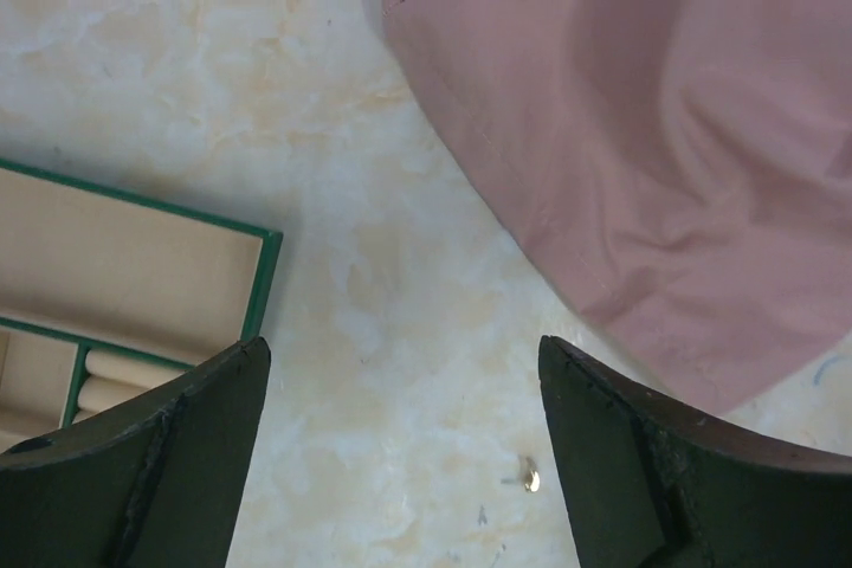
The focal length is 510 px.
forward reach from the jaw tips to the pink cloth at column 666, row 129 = 9.9 cm
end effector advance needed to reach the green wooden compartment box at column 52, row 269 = 7.7 cm
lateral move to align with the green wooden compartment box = 16.4 cm left
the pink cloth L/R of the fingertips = Right
